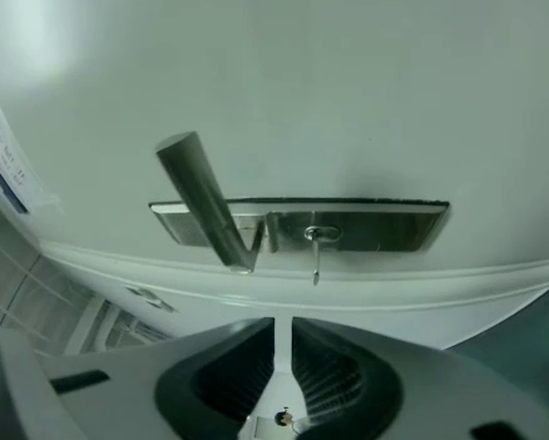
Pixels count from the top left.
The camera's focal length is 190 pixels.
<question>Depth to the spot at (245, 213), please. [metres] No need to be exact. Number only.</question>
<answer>0.18</answer>
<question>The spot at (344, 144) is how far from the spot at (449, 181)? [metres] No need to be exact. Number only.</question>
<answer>0.11</answer>
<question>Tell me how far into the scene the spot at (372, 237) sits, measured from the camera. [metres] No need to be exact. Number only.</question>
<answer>0.18</answer>
